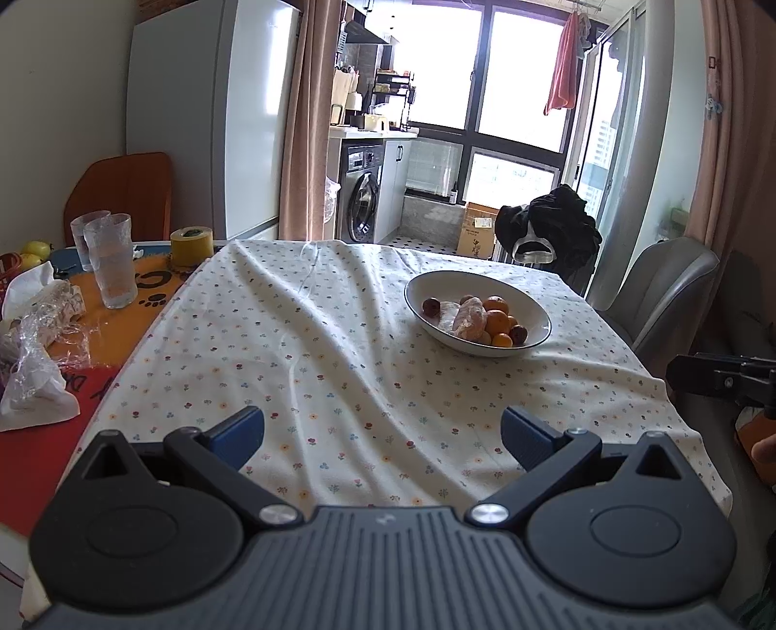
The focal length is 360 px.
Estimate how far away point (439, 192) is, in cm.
302.2
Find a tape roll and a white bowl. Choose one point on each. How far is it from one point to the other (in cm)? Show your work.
Tape roll: at (189, 244), depth ≈ 55.3 cm
White bowl: at (443, 285), depth ≈ 54.8 cm
Offset in the image plane ≈ 43.6 cm
Depth offset = 55.3 − 54.8 = 0.5 cm
Distance = √(offset in the image plane² + depth offset²) = √(43.6² + 0.5²) = 43.6 cm
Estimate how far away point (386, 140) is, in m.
2.208
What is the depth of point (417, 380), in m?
0.392
